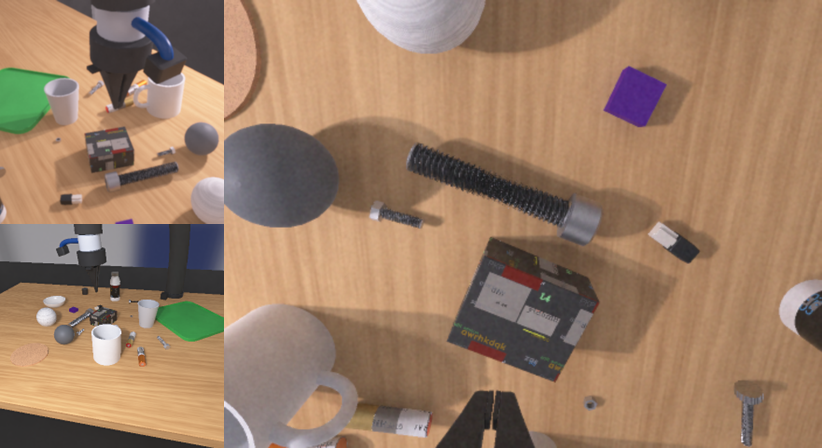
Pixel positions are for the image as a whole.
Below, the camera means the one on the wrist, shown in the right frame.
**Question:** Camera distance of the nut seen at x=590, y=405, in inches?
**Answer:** It's roughly 10.8 in from the lens.

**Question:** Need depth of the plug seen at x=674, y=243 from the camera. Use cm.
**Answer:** Roughly 22.6 cm.

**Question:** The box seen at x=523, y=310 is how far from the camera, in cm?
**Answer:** 20.9 cm or so.

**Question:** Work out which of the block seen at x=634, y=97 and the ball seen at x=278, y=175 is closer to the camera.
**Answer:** The ball is the nearer one.

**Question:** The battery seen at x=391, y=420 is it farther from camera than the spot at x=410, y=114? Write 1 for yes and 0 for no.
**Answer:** 1

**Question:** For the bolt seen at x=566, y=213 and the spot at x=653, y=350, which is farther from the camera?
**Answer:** The spot at x=653, y=350 is farther.

